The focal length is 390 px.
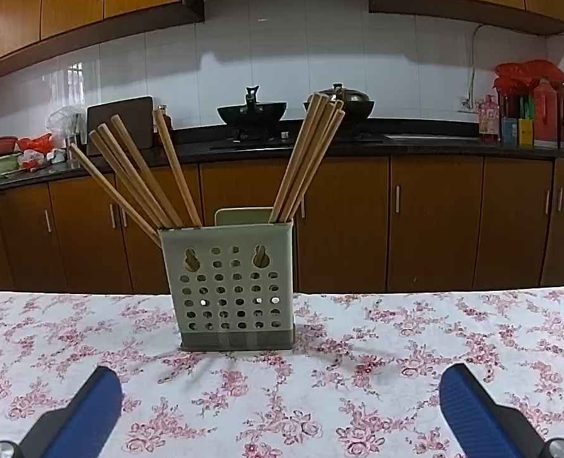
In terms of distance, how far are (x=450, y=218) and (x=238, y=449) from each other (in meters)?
1.485

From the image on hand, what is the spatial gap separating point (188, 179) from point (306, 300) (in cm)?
114.6

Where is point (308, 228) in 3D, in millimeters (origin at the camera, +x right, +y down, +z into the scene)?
(109, -3, 1577)

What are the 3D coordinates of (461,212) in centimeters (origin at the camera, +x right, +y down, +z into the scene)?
(76.4, -8.1, 152.0)

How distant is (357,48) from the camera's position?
6.218 ft

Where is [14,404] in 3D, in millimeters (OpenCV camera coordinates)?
(-280, 175, 299)

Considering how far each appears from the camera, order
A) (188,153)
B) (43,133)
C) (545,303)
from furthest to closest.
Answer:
(43,133) → (188,153) → (545,303)

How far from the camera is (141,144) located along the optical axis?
202.4 centimetres

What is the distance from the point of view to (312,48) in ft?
6.268

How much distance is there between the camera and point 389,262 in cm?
160.1

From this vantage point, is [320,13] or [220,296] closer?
[220,296]

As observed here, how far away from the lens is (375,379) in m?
0.349

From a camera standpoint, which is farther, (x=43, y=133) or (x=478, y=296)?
(x=43, y=133)

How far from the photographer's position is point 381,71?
6.297 feet

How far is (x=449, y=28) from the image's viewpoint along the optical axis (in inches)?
71.75

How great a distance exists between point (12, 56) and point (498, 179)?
2.598 metres

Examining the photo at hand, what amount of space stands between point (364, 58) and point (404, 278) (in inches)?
46.20

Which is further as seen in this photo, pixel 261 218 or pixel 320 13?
pixel 320 13

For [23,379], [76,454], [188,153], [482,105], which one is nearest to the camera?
[76,454]

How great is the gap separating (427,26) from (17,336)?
223.2cm

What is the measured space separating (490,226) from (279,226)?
1.477 metres

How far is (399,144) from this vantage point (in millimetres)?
1489

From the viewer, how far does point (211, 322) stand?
40.4cm
